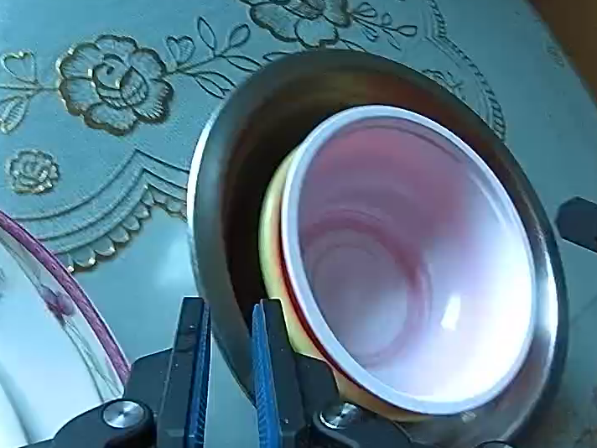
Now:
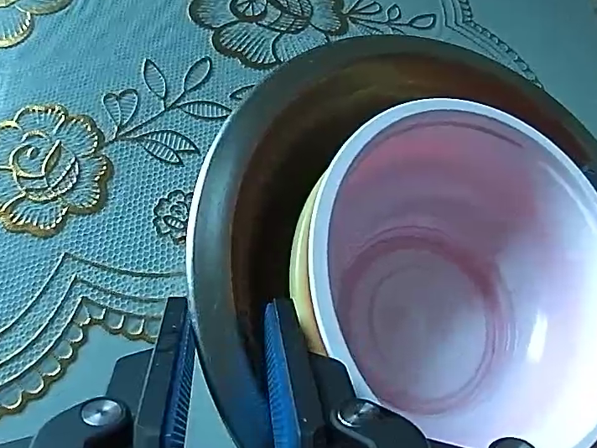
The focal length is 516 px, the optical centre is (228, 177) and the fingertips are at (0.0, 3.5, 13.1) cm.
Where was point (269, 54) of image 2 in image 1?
[291, 32]
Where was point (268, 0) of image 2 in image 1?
out of view
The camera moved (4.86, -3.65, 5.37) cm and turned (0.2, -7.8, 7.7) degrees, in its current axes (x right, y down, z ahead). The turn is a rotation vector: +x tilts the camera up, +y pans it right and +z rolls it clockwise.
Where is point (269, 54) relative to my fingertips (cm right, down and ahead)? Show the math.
Match in image 1: (291, 32)
Lens distortion: small
Without the rotation = (291, 32) rotated by (-0.2, 7.8, -7.7) degrees = (343, 18)
Shift in x = 343 - 269 = 74 px
Pixels from centre = 343 - 228 = 115 px
Depth = (focal length × move right - pixels from centre × move ahead) / shift = (516 × 4.86 - 115 × 5.37) / 74 = (2507.76 - 617.55) / 74 = 1890.21 / 74 = 25.5 cm
Right of the camera = (x - centre x) × depth / focal length = (269 - 228) × 25.5 / 516 = 2.0 cm
Down from the camera = (y - centre y) × depth / focal length = (54 - 177) × 25.5 / 516 = -6.1 cm
From the fingertips = (right, down, depth) - fingertips = (2.0, -6.1, 25.5) - (0.0, 3.5, 13.1) = (2.0, -9.6, 12.4) cm
Would the fingertips close on that exact spot? no
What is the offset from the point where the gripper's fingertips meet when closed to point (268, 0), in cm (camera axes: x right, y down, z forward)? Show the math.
Match in image 1: out of view, so can't triangulate
Depth by eye ≈ 27.6 cm
Right of the camera ≈ 2.3 cm
Down from the camera ≈ -9.9 cm
From the fingertips = (right, down, depth) - fingertips = (2.3, -9.9, 27.6) - (0.0, 3.5, 13.1) = (2.3, -13.4, 14.5) cm
Would the fingertips close on that exact spot? no
